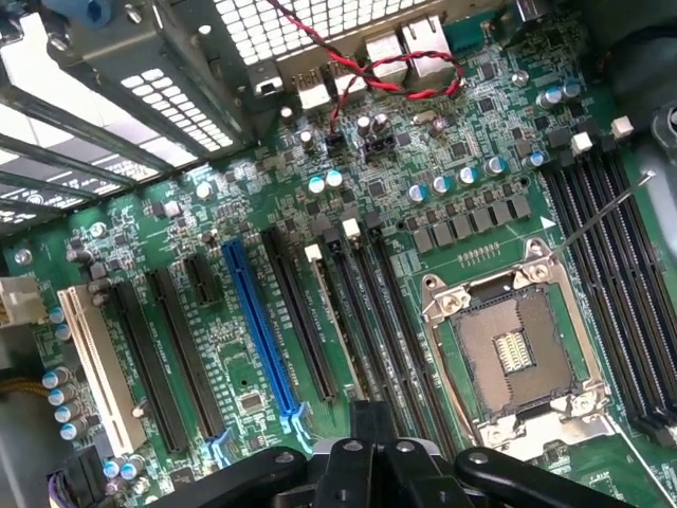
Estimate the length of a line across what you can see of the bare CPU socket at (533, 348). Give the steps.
Real size ≈ 7.1 cm
Endpoints: (453, 376), (586, 331)
Size in pixels = √((586 − 453)² + (376 − 331)²) = 140 px
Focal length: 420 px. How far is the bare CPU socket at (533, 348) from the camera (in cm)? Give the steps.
Depth = focal length × real size / size in pixels = 420 × 7.1 / 140 = 21.3 cm
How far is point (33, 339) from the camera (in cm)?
21.4
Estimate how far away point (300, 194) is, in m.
0.212
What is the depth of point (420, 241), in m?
0.206
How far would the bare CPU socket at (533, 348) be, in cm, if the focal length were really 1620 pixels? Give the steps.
Depth = focal length × real size / size in pixels = 1620 × 7.1 / 140 = 82.2 cm
